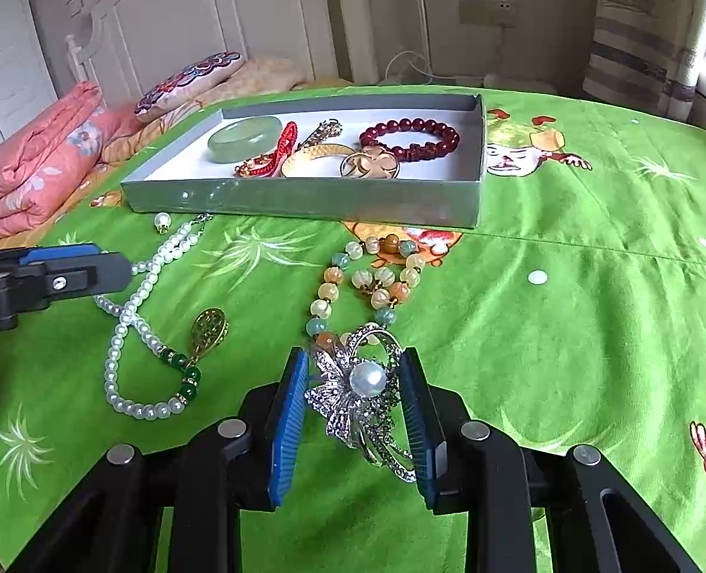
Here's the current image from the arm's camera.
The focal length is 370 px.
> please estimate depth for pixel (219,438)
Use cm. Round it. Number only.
7
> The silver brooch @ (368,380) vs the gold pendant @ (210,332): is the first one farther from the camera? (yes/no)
No.
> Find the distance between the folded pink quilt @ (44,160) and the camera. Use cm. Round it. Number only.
76
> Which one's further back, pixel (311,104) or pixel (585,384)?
pixel (311,104)
